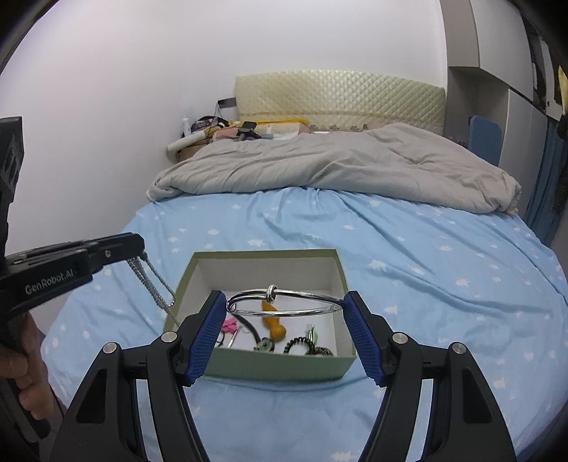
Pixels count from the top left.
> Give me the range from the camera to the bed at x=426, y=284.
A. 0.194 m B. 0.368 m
B.
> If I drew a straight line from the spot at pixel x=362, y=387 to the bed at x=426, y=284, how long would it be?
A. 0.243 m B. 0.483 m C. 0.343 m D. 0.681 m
A.
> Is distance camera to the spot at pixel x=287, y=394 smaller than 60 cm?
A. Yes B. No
A.
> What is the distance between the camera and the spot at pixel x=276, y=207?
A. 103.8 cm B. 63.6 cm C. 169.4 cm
B.
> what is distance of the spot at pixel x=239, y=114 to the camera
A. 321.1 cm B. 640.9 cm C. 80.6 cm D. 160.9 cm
D.
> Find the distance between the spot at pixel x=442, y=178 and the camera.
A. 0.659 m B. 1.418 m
A.
